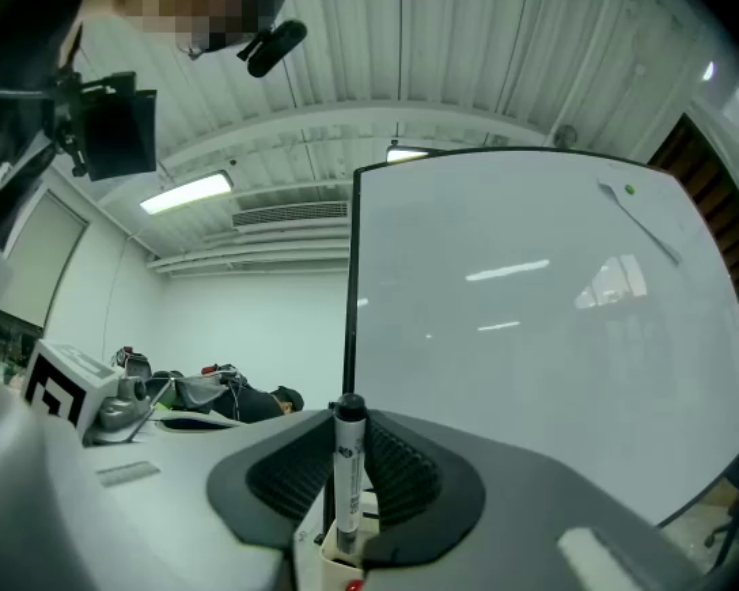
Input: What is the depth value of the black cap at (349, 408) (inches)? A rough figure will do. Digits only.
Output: 4
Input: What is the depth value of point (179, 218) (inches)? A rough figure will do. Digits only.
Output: 77
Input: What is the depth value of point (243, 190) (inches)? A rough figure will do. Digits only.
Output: 65
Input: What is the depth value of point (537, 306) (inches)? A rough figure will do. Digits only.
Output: 11
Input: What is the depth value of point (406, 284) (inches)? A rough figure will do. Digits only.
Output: 14
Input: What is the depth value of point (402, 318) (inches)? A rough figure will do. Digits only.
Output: 13
